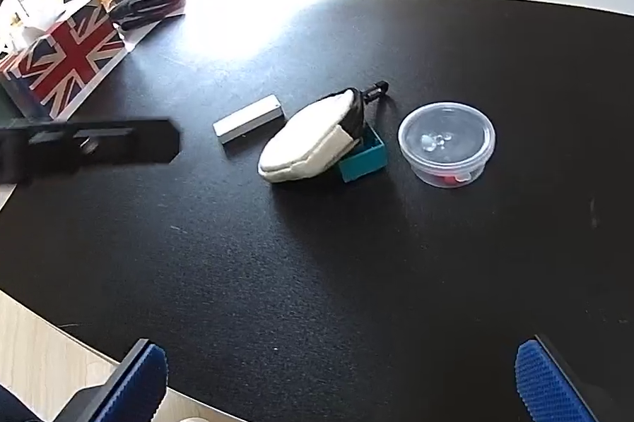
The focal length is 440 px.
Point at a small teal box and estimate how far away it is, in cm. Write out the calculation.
Position in the image: (366, 163)
Edge pixels: (346, 182), (381, 141)
Apparent size = √((381 − 346)² + (182 − 141)²) = 54 px
True size ≈ 3.5 cm
Distance = focal length × true size / apparent size = 440 × 3.5 / 54 = 28.5 cm
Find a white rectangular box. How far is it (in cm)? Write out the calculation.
Position in the image: (249, 121)
Edge pixels: (216, 134), (280, 104)
Apparent size = √((280 − 216)² + (134 − 104)²) = 71 px
True size ≈ 5.7 cm
Distance = focal length × true size / apparent size = 440 × 5.7 / 71 = 35.3 cm
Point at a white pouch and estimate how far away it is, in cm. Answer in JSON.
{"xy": [312, 138], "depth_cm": 25.3}
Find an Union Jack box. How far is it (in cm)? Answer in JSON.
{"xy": [64, 51], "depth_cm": 45.2}
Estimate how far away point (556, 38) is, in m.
0.34
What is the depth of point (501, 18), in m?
0.37
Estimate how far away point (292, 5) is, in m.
0.48
